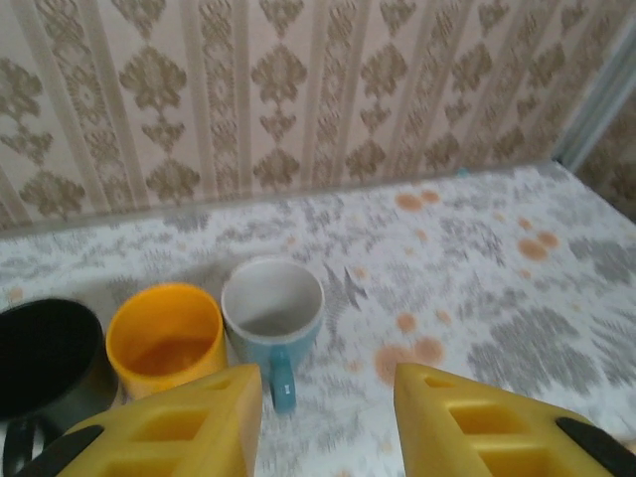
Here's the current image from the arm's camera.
**Question:** Which half of the picture would contain the black mug seen at (39, 358), left or right, after a flip that keeps the top and bottom edges where they are? Answer in JSON.
**Answer:** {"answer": "right"}

**Question:** If a cover slid in from the right edge of the image, would the orange mug seen at (163, 338) be hidden before or after the blue mug seen at (272, 308)? Answer in JSON.
**Answer:** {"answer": "after"}

**Question:** If motion from the blue mug seen at (272, 308)'s position to the orange mug seen at (163, 338)'s position continued one more equal step, would it end up to the right or left of the orange mug seen at (163, 338)? Answer in JSON.
**Answer:** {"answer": "left"}

